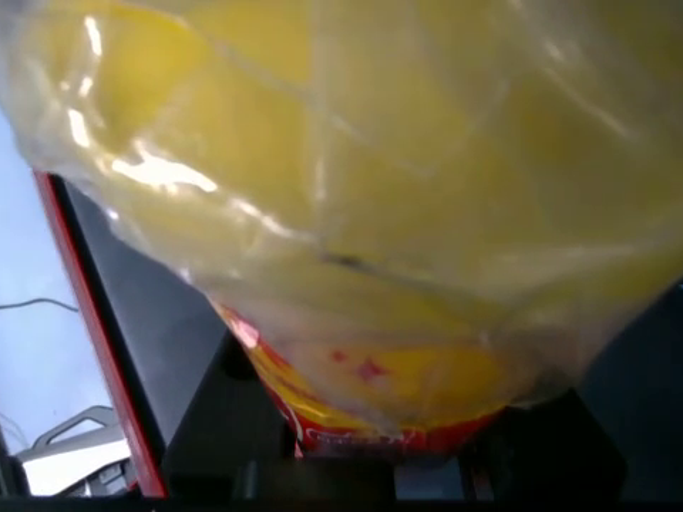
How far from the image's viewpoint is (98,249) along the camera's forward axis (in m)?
0.299

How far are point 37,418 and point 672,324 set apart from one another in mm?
1331

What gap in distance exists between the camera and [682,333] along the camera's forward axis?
0.280 metres

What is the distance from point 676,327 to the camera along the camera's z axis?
28.2cm

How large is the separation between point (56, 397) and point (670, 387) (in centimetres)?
130.3

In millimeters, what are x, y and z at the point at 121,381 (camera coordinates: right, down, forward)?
(-124, 71, 257)

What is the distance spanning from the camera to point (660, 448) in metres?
0.257

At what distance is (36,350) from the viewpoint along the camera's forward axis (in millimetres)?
1210

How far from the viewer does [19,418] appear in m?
1.124

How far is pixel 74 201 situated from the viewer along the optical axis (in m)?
0.318

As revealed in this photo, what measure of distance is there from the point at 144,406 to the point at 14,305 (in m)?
1.285

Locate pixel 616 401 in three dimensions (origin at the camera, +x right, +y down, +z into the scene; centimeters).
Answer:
(15.8, 8.4, 26.9)

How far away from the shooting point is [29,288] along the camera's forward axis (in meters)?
1.271

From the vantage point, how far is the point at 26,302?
1.264 metres

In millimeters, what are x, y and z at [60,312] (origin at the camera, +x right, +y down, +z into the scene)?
(-780, 156, 1256)

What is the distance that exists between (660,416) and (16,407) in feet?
4.456
